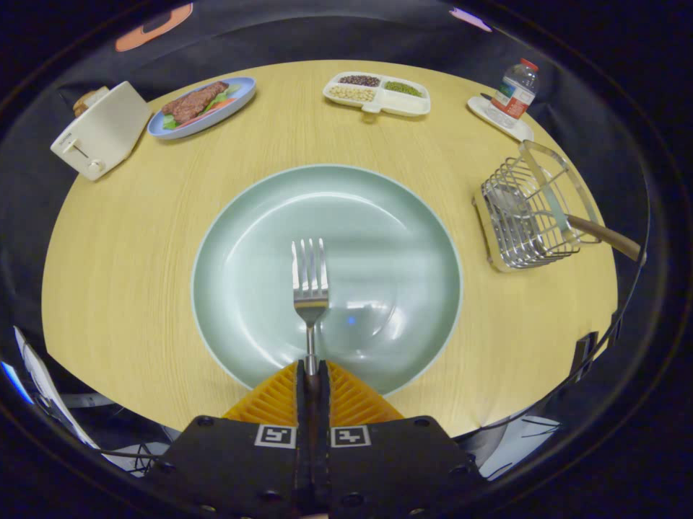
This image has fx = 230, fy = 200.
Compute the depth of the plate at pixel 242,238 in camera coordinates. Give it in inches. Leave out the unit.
6.8
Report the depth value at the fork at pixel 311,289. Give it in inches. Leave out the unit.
6.3
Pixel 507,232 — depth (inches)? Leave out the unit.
6.4
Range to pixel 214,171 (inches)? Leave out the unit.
8.3
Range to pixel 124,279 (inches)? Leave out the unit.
6.5
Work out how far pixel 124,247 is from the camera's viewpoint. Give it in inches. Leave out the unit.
7.0
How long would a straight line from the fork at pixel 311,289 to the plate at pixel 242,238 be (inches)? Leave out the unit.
2.9
